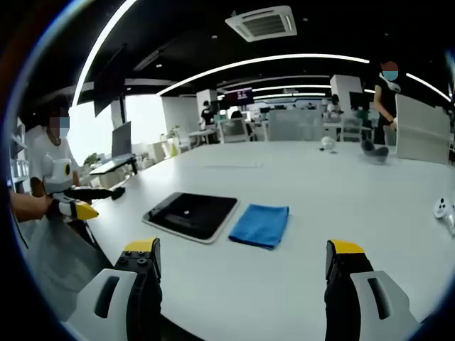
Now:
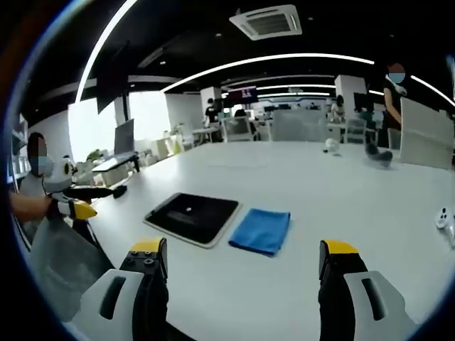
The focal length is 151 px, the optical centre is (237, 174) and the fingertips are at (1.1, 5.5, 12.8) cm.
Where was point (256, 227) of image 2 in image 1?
[256, 222]
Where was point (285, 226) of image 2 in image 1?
[284, 220]
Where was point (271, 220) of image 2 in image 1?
[270, 215]
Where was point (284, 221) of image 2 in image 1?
[282, 215]
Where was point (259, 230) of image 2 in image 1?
[258, 225]
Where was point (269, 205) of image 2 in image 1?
[267, 201]
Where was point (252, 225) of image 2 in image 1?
[251, 220]
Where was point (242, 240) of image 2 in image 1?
[241, 235]
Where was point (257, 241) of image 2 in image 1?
[257, 235]
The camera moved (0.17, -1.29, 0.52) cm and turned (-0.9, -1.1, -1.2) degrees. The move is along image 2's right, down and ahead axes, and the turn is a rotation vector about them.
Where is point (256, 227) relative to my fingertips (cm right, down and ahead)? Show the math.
In image 1: (256, 222)
Lens distortion: small
Without the rotation = (256, 222) rotated by (0.9, 1.1, 1.2) degrees = (258, 220)
Parallax in y = 220 − 227 = -7 px, too small to triangulate
Estimated depth ≈ 28.2 cm
Right of the camera ≈ 3.7 cm
Down from the camera ≈ 10.5 cm
From the fingertips = (right, down, depth) − fingertips = (3.7, 10.5, 28.2) − (1.1, 5.5, 12.8) = (2.6, 5.0, 15.4) cm
If I closed now, would that point be between the fingertips? no
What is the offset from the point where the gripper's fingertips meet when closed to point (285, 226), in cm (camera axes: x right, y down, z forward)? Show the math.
In image 1: (284, 220)
Lens distortion: small
Without the rotation = (284, 220) rotated by (0.9, 1.1, 1.2) degrees = (286, 219)
Parallax in y = 219 − 226 = -7 px, too small to triangulate
Estimated depth ≈ 27.0 cm
Right of the camera ≈ 9.2 cm
Down from the camera ≈ 10.1 cm
From the fingertips = (right, down, depth) − fingertips = (9.2, 10.1, 27.0) − (1.1, 5.5, 12.8) = (8.1, 4.6, 14.2) cm
If I closed now, would that point be between the fingertips? no
